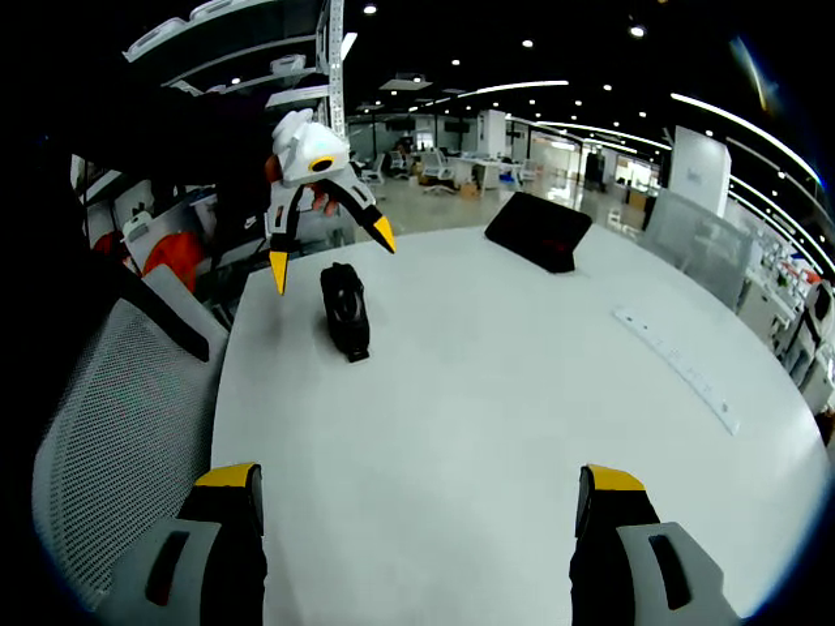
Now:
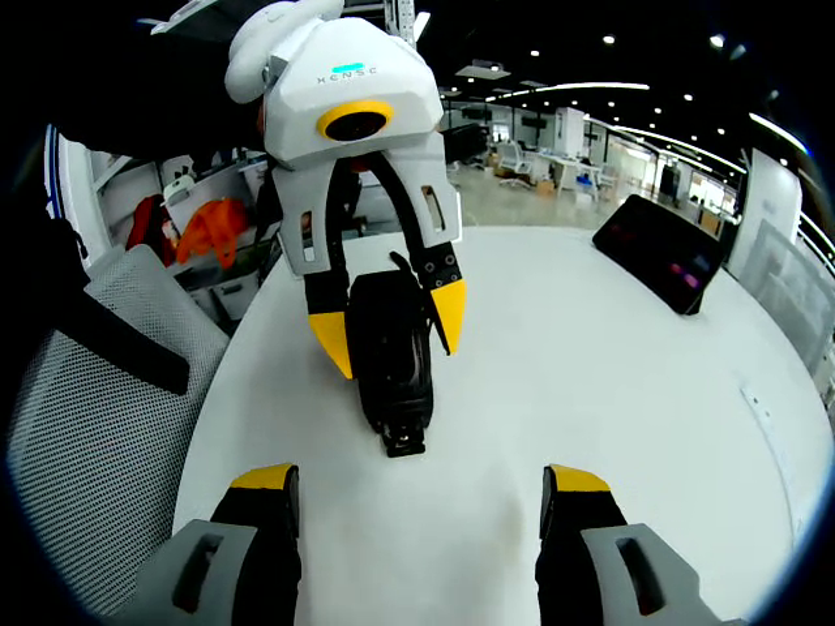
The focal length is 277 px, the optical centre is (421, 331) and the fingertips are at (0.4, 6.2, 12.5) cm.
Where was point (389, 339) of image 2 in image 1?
[348, 292]
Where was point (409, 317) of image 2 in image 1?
[356, 281]
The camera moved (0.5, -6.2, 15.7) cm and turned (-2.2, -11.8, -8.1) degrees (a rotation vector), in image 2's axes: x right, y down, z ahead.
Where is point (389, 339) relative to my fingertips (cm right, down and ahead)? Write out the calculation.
Same point in image 1: (348, 292)
Lens distortion: small
With the camera's turn undone = (348, 292) rotated by (2.2, 11.8, 8.1) degrees = (413, 277)
Shift in y = 277 - 339 = -62 px
Pixels from centre = 277 - 331 = -54 px
Depth = (focal length * move down - pixels from centre * move ahead) / shift = (277 * (-6.2) - (-54) * 15.7) / (-62) = (-1717.4 - (-847.8)) / (-62) = -869.6 / (-62) = 14.0 cm
Right of the camera = (x - centre x) * depth / focal length = (389 - 421) * 14.0 / 277 = -1.6 cm
Down from the camera = (y - centre y) * depth / focal length = (339 - 331) * 14.0 / 277 = 0.4 cm
From the fingertips = (right, down, depth) - fingertips = (-1.6, 0.4, 14.0) - (0.4, 6.2, 12.5) = (-2.0, -5.8, 1.5) cm
If I closed now, would that point be between the fingertips? no
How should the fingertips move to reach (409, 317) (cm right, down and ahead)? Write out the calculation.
Same point in image 1: (356, 281)
Lens distortion: too large to triangulate
Depth: about 14.5 cm
Right of the camera = (x - centre x) * depth / focal length = (409 - 421) * 14.5 / 277 = -0.6 cm
Down from the camera = (y - centre y) * depth / focal length = (317 - 331) * 14.5 / 277 = -0.7 cm
From the fingertips = (right, down, depth) - fingertips = (-0.6, -0.7, 14.5) - (0.4, 6.2, 12.5) = (-1.0, -6.9, 2.0) cm
If I closed now, would that point be between the fingertips? no
